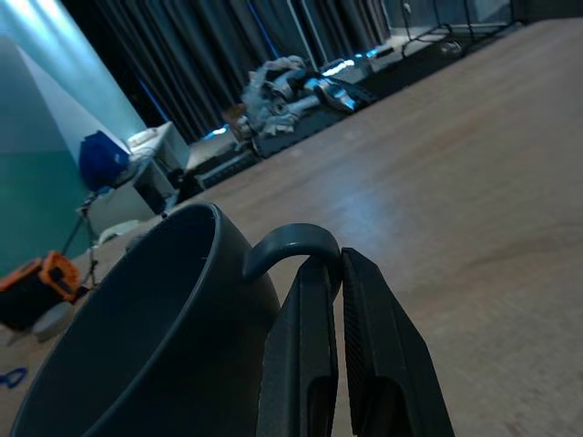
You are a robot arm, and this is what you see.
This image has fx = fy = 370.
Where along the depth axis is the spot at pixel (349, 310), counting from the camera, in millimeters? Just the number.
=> 86
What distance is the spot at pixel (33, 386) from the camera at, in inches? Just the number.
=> 5.2
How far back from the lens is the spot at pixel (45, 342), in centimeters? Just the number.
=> 44.4
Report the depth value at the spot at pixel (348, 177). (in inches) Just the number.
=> 16.8
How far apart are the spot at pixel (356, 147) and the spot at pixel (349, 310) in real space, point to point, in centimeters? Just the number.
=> 42.3
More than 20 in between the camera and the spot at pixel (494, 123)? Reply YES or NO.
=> NO
